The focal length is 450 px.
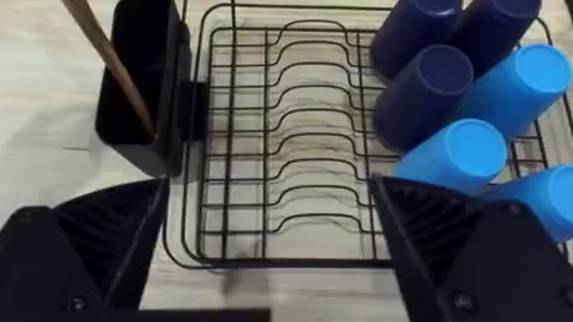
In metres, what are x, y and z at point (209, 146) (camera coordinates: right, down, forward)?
(-0.084, -0.016, 0.486)

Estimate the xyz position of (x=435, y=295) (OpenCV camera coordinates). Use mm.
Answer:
(40, 36, 124)

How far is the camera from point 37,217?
143mm

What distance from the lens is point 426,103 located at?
0.406 m

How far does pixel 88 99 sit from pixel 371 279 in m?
0.364

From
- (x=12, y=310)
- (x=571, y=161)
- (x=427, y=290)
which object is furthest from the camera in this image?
(x=571, y=161)

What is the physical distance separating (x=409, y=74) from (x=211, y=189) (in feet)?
0.747

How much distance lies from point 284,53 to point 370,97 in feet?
0.374

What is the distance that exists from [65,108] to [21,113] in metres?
0.049

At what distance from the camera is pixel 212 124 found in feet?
1.627

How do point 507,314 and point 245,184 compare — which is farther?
point 245,184

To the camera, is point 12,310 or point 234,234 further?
point 234,234

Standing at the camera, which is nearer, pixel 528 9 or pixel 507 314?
pixel 507 314

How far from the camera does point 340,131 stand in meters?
0.505

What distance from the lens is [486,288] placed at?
122 millimetres

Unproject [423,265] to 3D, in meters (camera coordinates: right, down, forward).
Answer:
(0.040, 0.031, 0.137)

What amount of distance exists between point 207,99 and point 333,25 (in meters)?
0.187

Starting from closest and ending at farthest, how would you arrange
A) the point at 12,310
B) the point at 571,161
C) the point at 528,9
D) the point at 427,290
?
1. the point at 12,310
2. the point at 427,290
3. the point at 528,9
4. the point at 571,161

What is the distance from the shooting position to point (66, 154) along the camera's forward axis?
0.475 meters

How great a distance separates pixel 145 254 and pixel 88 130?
0.379 meters

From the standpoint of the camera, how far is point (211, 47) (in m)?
0.524

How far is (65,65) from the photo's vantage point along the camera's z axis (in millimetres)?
510

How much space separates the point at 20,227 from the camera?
14.0 centimetres
